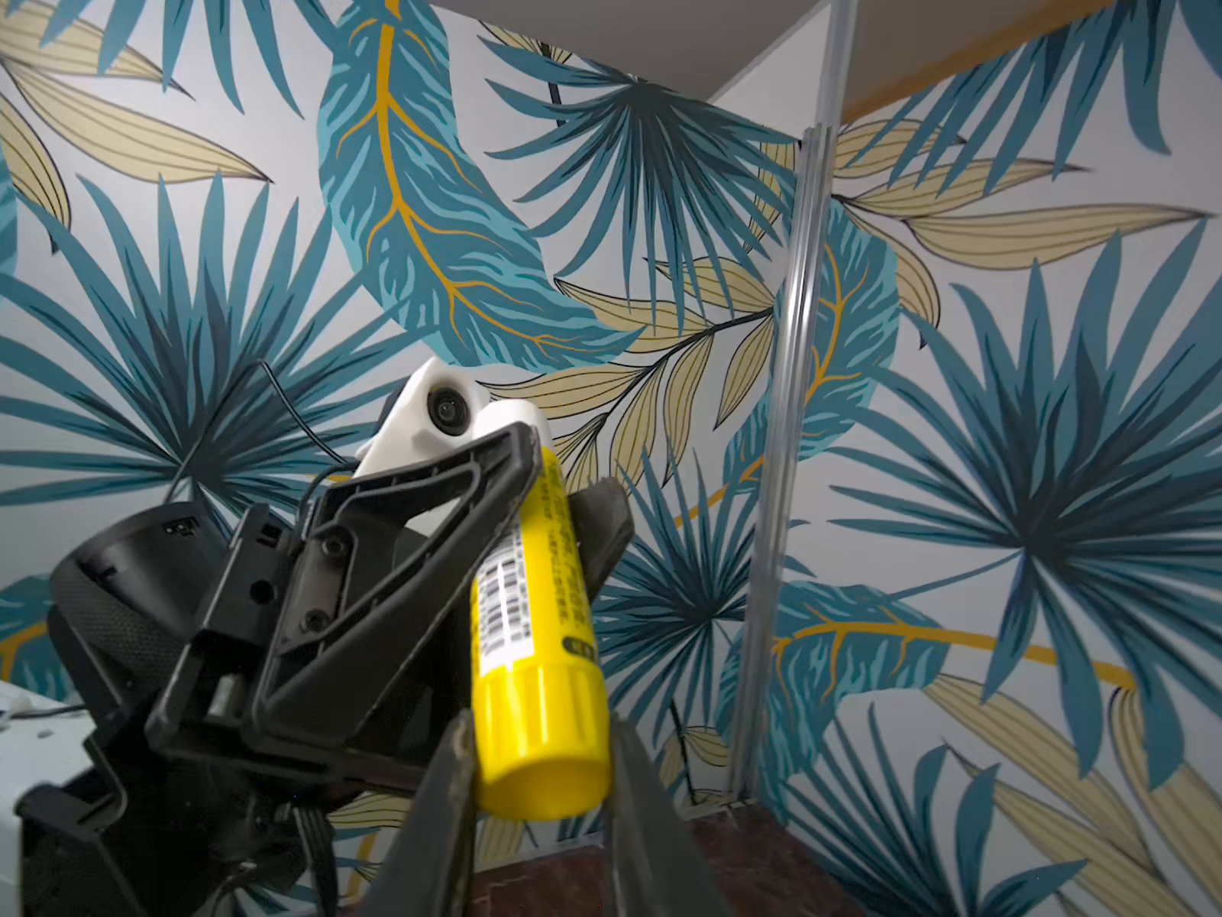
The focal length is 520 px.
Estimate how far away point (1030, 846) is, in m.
0.504
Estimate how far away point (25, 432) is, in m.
0.481
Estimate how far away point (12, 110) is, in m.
0.447
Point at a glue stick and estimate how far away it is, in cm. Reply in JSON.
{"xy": [535, 604], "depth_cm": 9.6}
